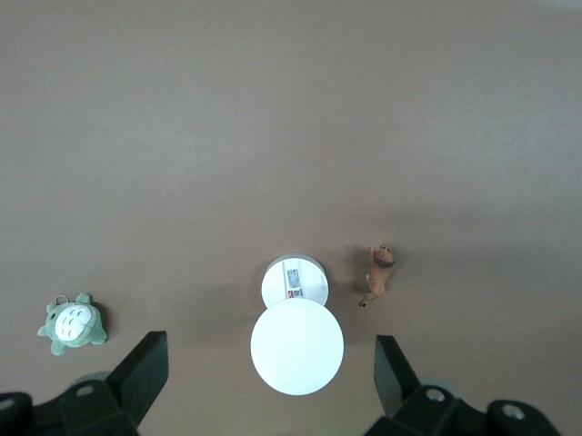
[INFO] the surface at (539, 233) depth value: 634mm
[INFO] the surface at (409, 193) depth: 626mm
[INFO] the surface at (337, 349) camera distance: 442mm
[INFO] range to the surface at (478, 150): 614mm
[INFO] the surface at (337, 349)–the surface at (539, 233) distance: 458mm
[INFO] measured depth of the surface at (196, 246): 642mm
[INFO] real distance the surface at (196, 246) to the surface at (120, 257): 144mm
[INFO] sensor-to-surface at (532, 90) distance: 599mm
